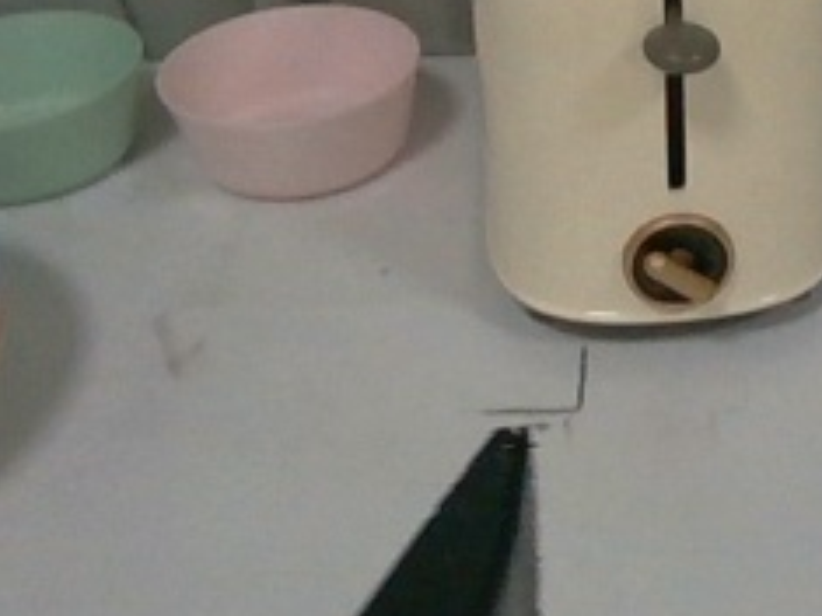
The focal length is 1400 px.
Query: Is the left half of the image free of the part of the pink bowl at (271, 82)?
Result: No
Query: Sweeping sideways from the photo's centre, which direction gets you to the edge without ever passing the pink bowl at (271, 82), right or left?
Result: Right
